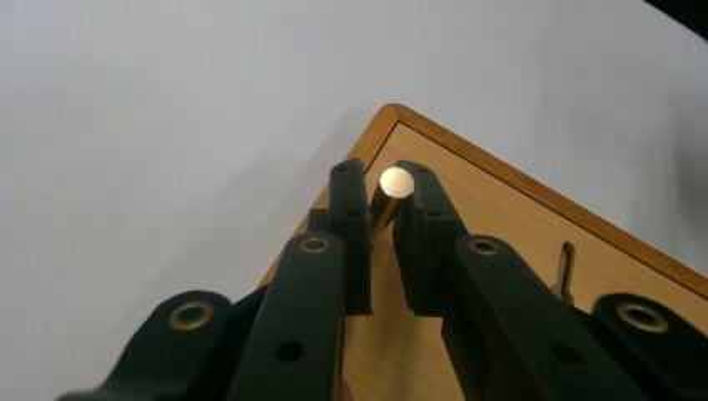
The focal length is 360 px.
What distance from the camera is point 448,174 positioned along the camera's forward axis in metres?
0.140

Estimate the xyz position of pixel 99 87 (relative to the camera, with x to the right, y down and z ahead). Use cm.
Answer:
(-9.4, -4.2, 13.3)

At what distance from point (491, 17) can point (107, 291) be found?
0.255m

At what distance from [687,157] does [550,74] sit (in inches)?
4.24

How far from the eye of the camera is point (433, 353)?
0.099 metres

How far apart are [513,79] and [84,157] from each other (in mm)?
215

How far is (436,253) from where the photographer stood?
0.078 meters

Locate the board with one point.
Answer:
(503,226)

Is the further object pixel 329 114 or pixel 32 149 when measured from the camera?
pixel 329 114

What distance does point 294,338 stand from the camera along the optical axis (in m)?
0.051

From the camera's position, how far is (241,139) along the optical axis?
14.0 cm

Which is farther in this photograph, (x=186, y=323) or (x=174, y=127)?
(x=174, y=127)

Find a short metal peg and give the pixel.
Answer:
[396,182]

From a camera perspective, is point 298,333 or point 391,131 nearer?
point 298,333

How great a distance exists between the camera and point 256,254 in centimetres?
12.3

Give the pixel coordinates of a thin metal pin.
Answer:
[565, 273]

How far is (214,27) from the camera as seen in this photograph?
0.531ft

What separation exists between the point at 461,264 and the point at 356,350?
0.141ft

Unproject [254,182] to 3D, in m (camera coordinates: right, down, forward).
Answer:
(-0.036, -0.006, 0.134)

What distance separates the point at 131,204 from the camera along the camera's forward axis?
0.118m
